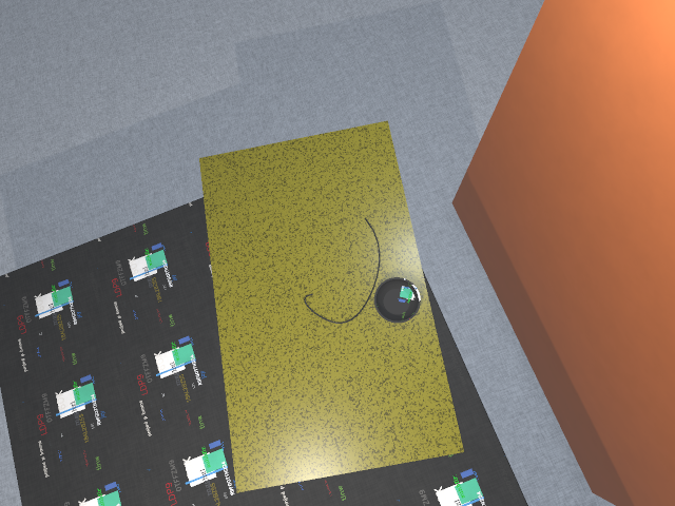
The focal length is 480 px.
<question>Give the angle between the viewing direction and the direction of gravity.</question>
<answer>roughly 15 deg</answer>
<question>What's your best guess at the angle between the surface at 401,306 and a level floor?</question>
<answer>roughly 1 deg</answer>
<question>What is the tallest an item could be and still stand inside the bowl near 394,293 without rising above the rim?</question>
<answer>roughly 21 millimetres</answer>
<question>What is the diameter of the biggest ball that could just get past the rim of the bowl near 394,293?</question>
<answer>roughly 82 millimetres</answer>
